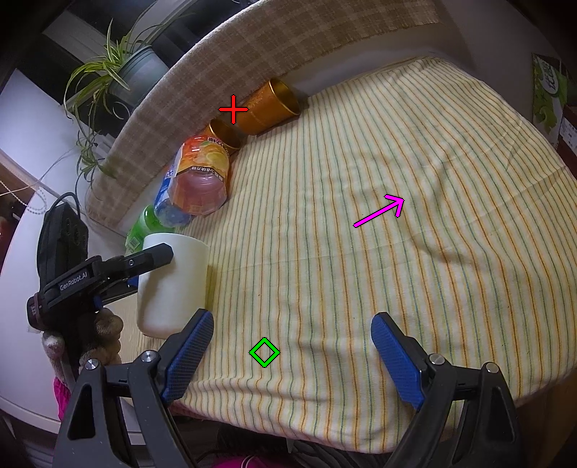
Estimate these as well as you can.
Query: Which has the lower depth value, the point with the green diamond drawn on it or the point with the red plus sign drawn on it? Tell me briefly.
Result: The point with the green diamond drawn on it, I think.
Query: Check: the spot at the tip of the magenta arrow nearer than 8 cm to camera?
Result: nope
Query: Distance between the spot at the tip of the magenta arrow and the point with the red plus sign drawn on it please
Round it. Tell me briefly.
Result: Straight line: 31 cm.
